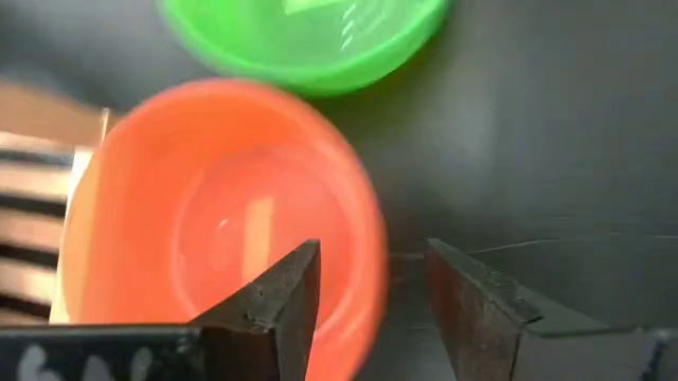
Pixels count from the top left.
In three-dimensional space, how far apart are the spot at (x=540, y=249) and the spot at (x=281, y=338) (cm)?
12.4
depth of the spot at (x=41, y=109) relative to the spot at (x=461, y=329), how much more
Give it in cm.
5.7
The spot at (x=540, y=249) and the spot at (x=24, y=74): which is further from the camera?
spot at (x=24, y=74)
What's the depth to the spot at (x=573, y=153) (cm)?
14.0
